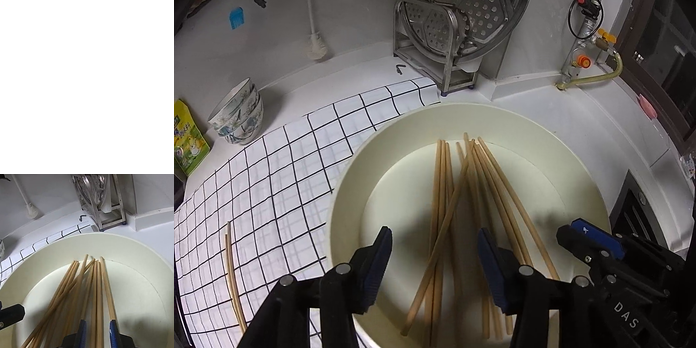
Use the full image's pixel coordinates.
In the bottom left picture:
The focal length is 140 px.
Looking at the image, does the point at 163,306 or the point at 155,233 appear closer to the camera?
the point at 163,306

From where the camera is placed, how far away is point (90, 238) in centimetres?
24.9

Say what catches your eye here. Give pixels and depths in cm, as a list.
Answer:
- cream basin (172, 283): 14.5 cm

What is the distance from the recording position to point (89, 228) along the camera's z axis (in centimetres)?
36.8

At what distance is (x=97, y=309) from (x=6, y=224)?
52.3 cm

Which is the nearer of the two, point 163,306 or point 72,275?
point 163,306

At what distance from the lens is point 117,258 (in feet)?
0.806

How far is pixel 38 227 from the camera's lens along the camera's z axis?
0.549m

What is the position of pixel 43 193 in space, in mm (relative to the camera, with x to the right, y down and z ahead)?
(-164, -265, 481)

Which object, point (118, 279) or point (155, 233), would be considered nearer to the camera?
point (118, 279)

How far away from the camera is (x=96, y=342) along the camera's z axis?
162 millimetres

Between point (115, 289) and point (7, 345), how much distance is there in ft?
0.692

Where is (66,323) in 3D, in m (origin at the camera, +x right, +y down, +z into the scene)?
(-0.032, 0.092, 0.193)

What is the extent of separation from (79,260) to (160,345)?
0.680ft

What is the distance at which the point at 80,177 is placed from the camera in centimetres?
31.1

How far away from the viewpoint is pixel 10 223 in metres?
0.508

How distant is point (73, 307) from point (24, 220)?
0.461 meters

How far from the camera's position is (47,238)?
0.393 m
